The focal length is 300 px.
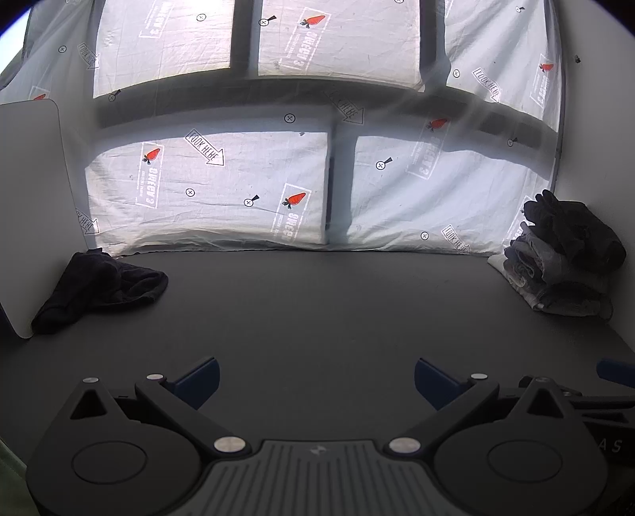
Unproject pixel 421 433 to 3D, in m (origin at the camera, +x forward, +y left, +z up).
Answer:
(0.066, -0.027, -0.037)

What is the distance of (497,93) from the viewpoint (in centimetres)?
65.6

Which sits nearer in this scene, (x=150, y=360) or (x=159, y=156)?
(x=150, y=360)

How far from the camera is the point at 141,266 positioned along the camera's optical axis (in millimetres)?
721

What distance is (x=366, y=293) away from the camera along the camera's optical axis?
70.2 cm

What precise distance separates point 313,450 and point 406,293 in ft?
2.255

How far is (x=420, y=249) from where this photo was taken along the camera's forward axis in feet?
3.099

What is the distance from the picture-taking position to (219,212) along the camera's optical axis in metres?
0.877

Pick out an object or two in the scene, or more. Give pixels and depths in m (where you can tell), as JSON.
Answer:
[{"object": "backlit white sheet", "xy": [246, 191], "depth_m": 0.841}, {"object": "pale rounded panel", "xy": [32, 191]}, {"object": "dark grey counter", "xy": [318, 310], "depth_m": 0.632}, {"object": "crumpled dark garment", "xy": [99, 288], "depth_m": 0.582}]

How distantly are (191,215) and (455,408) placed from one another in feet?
3.129

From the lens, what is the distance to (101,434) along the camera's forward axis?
0.176 feet

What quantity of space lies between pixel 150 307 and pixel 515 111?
122.4 cm

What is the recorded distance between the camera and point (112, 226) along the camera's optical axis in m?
0.818

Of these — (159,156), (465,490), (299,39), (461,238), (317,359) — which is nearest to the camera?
(465,490)

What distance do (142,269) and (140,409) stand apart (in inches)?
29.80

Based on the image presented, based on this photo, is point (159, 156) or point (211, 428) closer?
point (211, 428)

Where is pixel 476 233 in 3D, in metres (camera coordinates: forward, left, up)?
(0.938, -0.575, 0.194)

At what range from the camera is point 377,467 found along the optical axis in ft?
0.176
